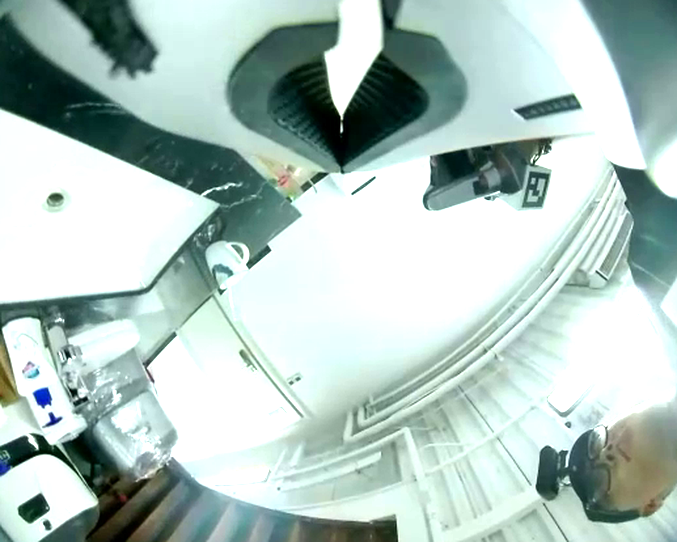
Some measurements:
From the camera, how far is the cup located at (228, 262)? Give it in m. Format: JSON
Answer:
{"result_m": 0.39}
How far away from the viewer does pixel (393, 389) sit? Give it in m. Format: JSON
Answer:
{"result_m": 2.11}
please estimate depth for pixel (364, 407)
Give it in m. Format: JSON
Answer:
{"result_m": 2.11}
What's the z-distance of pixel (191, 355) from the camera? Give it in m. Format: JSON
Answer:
{"result_m": 2.43}
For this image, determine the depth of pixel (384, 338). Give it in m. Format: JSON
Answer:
{"result_m": 2.11}
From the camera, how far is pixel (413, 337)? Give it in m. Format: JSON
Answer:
{"result_m": 2.07}
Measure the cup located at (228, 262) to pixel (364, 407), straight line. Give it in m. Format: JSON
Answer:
{"result_m": 2.47}
